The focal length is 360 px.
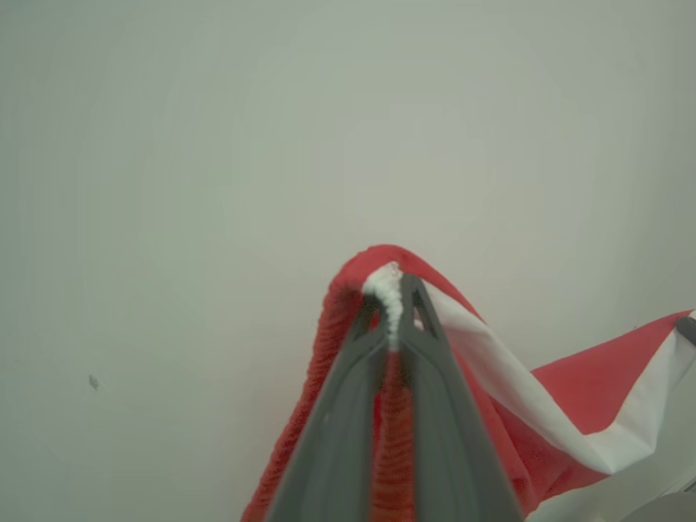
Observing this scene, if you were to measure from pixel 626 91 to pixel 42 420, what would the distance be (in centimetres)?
53.7

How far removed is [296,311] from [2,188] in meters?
0.170

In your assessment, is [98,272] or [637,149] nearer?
[98,272]

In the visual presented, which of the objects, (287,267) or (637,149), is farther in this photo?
(637,149)

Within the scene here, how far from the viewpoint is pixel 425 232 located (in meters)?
0.283

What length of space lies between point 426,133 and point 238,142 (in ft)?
0.439

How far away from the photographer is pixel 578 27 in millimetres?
288

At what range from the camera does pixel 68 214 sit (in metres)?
0.205

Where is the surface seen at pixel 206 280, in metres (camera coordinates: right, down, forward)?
(-0.088, 0.013, 0.234)

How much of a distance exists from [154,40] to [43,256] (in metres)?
0.131

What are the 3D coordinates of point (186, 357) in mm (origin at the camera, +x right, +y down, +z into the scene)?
(-103, 63, 238)

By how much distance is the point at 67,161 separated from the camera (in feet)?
0.660

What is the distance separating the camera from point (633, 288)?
0.398 metres

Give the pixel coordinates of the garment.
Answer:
[578,391]

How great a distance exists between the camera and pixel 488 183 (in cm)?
29.3

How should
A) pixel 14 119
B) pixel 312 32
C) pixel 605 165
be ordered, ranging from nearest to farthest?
pixel 14 119 → pixel 312 32 → pixel 605 165

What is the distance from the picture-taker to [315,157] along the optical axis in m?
0.243

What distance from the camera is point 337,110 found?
24.1cm
